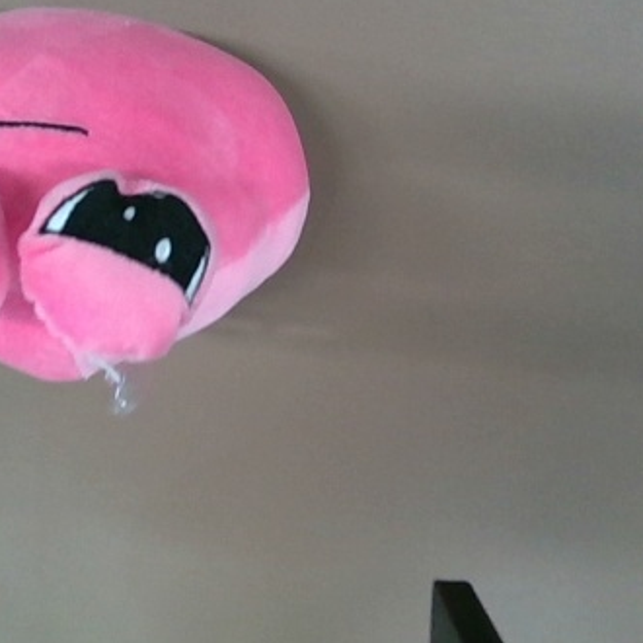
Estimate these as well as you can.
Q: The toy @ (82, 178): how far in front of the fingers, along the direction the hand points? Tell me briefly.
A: 71 mm forward.
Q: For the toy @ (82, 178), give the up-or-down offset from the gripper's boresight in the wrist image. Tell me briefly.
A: Go 95 mm up.
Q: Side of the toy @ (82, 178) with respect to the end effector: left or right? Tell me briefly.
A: Hmm, left.
